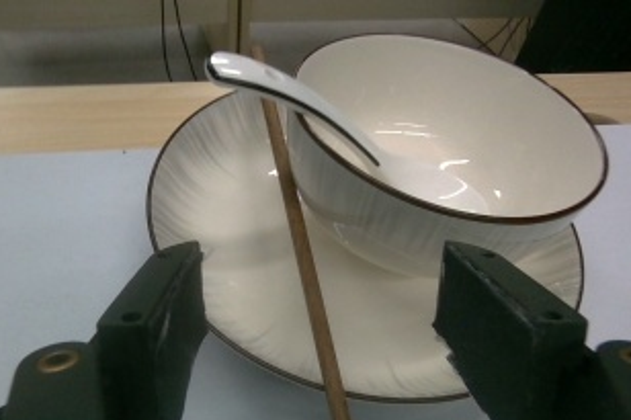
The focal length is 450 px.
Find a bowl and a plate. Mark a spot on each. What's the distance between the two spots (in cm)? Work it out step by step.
Bowl: pixel (455, 111), depth ≈ 19.5 cm
Plate: pixel (214, 205), depth ≈ 20.4 cm
Difference across the image ≈ 11.5 cm
Depth difference = 20.4 - 19.5 = 0.9 cm
Straight-line distance = sqrt(difference across the image^2 + depth difference^2) = sqrt(11.5^2 + 0.9^2) = 11.5 cm
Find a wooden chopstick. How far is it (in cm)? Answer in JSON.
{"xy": [306, 257], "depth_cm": 15.6}
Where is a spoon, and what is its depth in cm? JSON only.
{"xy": [238, 72], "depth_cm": 13.7}
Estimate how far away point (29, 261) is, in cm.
18.8
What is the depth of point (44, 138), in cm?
27.5
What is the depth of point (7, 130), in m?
0.277
